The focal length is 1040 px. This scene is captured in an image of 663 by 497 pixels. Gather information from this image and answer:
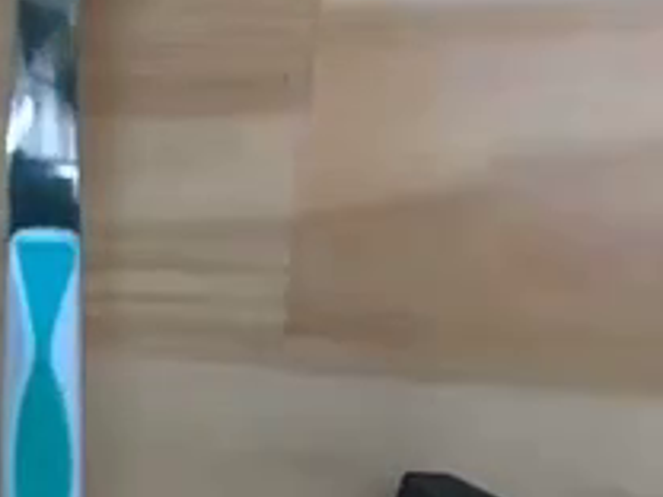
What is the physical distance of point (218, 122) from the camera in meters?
0.08

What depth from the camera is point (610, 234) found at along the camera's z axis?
0.09 m

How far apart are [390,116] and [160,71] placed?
0.059ft

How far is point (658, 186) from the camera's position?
3.41 inches

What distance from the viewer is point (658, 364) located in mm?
89

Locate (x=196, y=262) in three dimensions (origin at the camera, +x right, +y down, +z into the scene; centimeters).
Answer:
(-1.1, 0.1, 8.4)

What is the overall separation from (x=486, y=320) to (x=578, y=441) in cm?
1.3

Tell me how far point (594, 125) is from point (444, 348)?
20 mm

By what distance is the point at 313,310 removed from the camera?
3.33 inches

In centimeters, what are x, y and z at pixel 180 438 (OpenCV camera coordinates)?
(-1.3, 1.6, 8.6)

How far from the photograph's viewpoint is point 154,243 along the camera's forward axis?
0.274 feet

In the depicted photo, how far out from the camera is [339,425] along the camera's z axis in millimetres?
86

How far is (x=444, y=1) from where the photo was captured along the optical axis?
84mm

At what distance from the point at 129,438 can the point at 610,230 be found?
42mm

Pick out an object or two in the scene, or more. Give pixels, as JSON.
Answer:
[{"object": "spoon", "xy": [43, 383]}]
